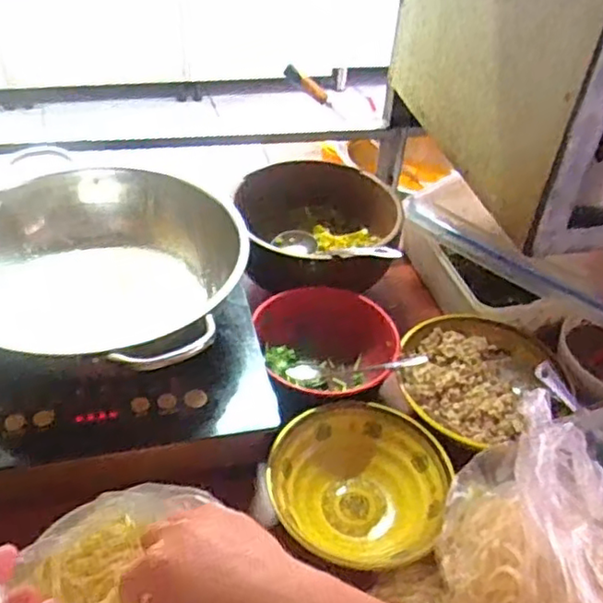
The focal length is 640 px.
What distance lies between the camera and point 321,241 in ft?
2.695

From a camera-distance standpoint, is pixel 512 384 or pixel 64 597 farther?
pixel 512 384

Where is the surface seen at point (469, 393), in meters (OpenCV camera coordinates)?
(0.175, 0.095, 0.667)

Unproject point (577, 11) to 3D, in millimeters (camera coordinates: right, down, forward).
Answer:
(206, -216, 478)

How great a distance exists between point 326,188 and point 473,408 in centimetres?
38.2

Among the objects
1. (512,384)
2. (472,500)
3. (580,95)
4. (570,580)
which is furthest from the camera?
(512,384)

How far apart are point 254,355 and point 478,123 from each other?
12.61 inches

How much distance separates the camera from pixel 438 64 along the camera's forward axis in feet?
2.316

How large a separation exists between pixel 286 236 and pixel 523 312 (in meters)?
0.307

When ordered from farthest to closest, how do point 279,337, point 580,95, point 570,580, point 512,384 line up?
point 279,337, point 512,384, point 580,95, point 570,580

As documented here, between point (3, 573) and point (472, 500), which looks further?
point (472, 500)

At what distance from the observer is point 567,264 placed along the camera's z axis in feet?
2.697

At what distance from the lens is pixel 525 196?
1.838 ft

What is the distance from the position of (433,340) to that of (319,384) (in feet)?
0.455

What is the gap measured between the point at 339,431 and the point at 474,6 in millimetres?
440

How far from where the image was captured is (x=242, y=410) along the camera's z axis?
625 mm

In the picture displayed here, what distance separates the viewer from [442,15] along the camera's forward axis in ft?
2.245

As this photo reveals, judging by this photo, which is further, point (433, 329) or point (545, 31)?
point (433, 329)

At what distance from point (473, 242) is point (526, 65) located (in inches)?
11.02

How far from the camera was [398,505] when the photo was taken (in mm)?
617

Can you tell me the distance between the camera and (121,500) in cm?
47.0

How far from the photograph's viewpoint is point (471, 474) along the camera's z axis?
1.880 feet

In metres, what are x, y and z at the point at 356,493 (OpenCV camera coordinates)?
(0.055, 0.192, 0.640)
